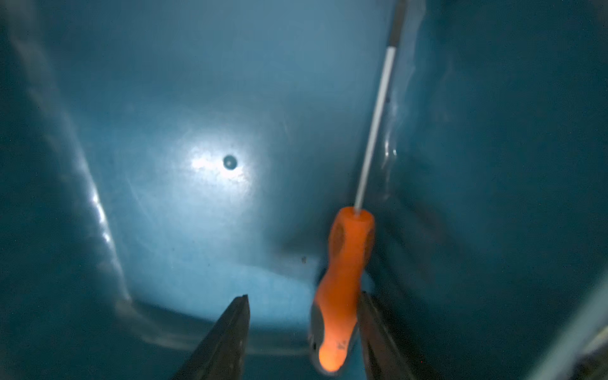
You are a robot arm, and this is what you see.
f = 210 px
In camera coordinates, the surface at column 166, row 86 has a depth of 83 mm.
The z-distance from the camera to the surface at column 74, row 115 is 86 mm.
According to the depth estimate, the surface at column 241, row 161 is 95 mm from the camera.
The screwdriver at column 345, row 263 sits 92 mm from the camera.
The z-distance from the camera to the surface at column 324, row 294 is 98 mm.
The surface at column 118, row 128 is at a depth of 88 mm.
